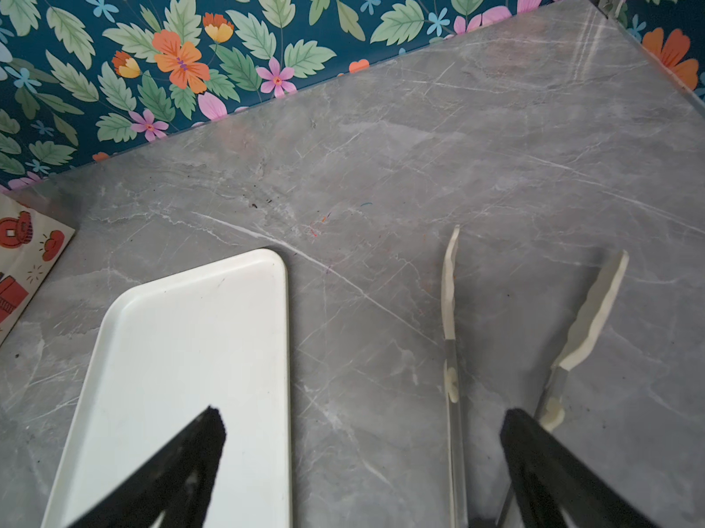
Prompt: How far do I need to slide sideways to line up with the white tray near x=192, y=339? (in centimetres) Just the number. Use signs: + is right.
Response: -16.6

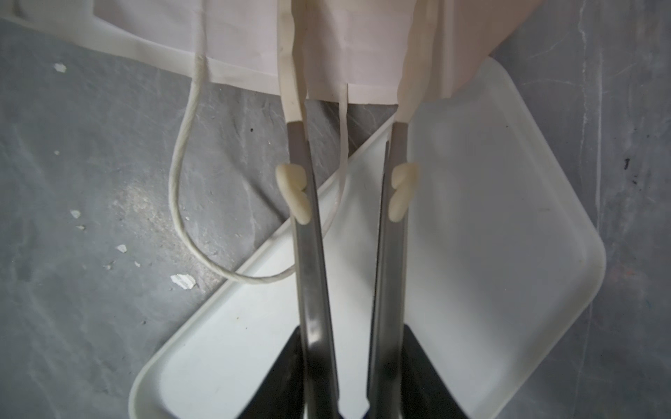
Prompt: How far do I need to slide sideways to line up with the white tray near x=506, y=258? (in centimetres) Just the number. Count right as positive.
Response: 12.6

